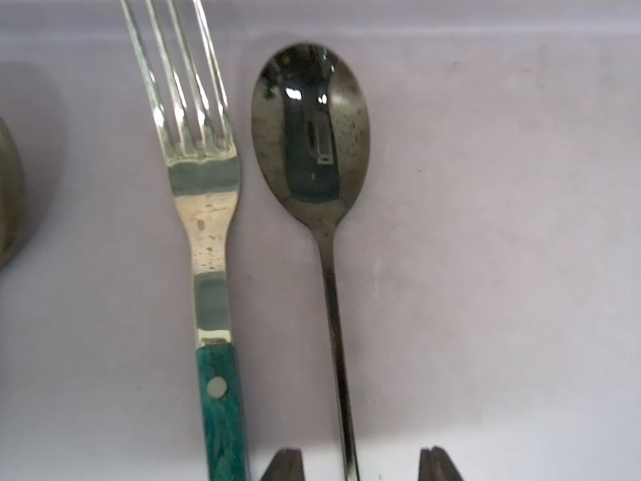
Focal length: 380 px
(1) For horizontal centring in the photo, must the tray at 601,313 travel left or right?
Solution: Left
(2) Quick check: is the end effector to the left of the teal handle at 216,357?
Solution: No
